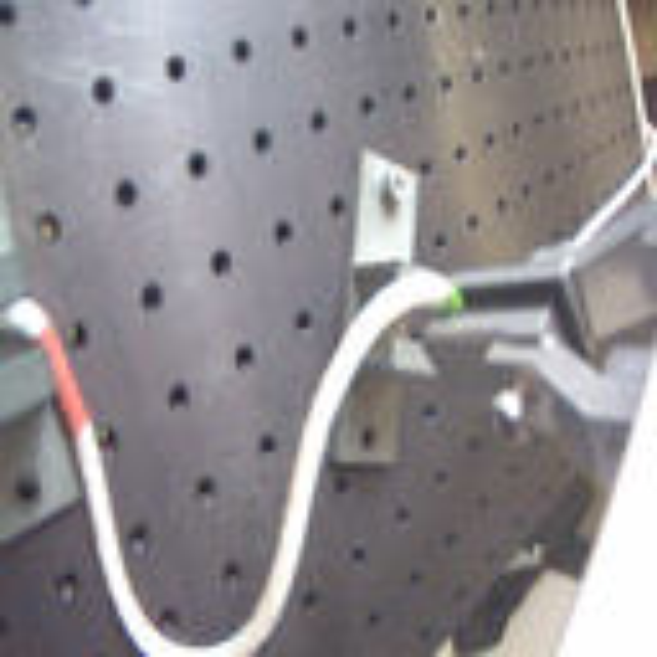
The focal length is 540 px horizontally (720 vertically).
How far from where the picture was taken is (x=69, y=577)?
148 mm

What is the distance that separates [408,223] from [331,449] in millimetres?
74

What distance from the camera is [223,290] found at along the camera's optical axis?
170 millimetres

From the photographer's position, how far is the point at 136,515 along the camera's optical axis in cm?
15.3

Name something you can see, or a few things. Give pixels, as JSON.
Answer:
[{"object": "red band", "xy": [64, 377]}]

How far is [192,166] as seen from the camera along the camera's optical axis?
0.170m

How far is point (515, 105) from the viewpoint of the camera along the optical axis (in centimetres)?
26.3

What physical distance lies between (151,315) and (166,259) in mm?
14

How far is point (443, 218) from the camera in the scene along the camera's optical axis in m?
0.230

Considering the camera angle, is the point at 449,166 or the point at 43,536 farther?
the point at 449,166

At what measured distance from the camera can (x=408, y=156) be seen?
0.217 metres

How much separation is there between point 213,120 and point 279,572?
0.348 feet

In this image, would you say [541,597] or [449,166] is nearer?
[449,166]

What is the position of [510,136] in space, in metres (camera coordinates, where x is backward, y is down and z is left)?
(-0.260, -0.076, -0.091)

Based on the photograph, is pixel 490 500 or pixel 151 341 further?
pixel 490 500

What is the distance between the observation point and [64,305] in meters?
0.140

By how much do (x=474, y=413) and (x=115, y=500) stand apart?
0.535 feet

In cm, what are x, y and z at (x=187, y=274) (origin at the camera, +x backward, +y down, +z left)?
(-16.2, -1.3, 4.5)
